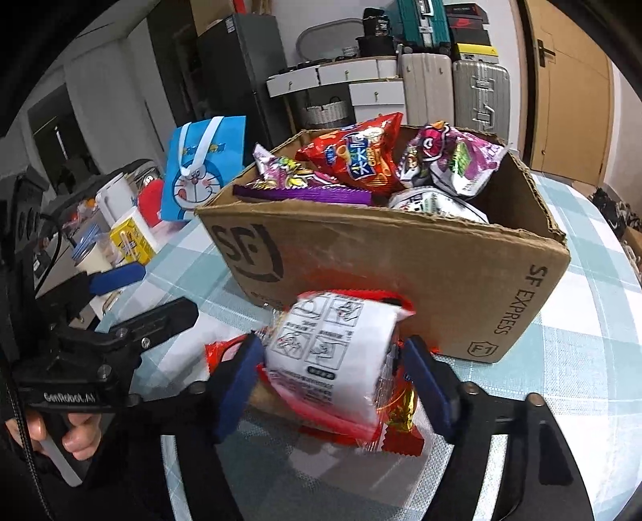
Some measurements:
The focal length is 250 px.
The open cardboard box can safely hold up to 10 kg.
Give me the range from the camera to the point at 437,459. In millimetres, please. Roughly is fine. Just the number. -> 115
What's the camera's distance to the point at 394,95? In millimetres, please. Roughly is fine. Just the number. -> 1319
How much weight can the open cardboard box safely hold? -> 10 kg
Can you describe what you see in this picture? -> A gripper with two dark jaws reaches toward a red and white packet in front of an open cardboard box of colourful snack packets, on a checked tablecloth in a cluttered room.
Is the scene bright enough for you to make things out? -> Yes, the table and packets are well lit and clear.
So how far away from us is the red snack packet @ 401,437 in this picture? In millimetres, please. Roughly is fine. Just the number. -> 116
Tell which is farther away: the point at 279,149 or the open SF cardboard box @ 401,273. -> point at 279,149
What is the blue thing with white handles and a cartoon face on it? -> A bag
